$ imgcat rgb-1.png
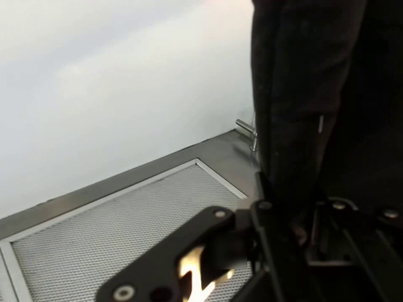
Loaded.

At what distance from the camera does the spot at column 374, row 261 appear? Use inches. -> 3.2
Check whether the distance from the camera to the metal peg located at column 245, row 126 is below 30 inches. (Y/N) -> Y.
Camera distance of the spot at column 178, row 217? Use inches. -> 15.0
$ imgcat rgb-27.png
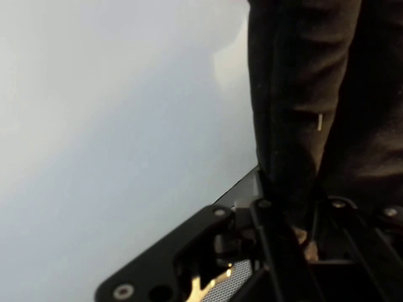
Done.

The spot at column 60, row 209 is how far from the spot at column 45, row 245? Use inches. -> 1.6
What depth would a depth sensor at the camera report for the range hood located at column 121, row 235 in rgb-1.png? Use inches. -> 14.1
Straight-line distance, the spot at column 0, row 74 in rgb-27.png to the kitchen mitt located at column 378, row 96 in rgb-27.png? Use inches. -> 11.3
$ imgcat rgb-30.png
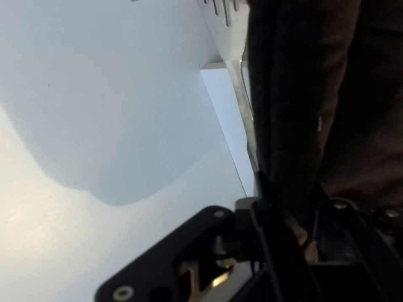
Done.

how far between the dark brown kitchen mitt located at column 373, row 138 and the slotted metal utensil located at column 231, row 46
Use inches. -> 5.1
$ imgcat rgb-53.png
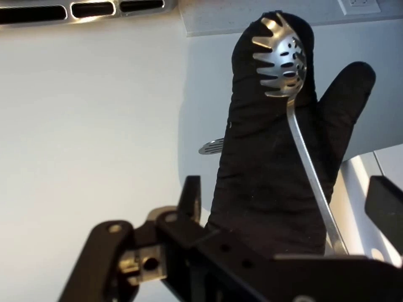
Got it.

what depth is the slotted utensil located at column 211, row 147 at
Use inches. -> 20.1
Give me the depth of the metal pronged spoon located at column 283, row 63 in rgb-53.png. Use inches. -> 12.2
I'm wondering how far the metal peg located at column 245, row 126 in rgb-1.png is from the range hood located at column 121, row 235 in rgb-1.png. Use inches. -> 9.9
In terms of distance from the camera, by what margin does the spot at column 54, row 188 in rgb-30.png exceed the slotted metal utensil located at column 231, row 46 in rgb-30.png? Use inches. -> 1.6
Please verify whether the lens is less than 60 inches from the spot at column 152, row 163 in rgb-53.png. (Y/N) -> Y.
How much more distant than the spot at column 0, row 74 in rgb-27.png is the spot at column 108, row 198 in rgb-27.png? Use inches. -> 3.4
